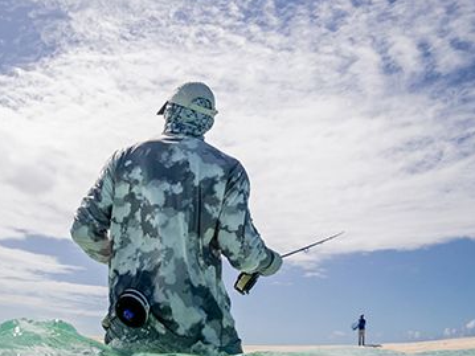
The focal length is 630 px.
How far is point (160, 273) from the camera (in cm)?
204.3
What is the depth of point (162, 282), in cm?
203.1
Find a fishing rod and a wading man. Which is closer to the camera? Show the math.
Fishing rod: at (253, 277), depth: about 233.9 cm
Wading man: at (172, 234), depth: about 208.4 cm
Depths: 208.4 < 233.9
Answer: wading man
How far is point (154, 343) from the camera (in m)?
1.984
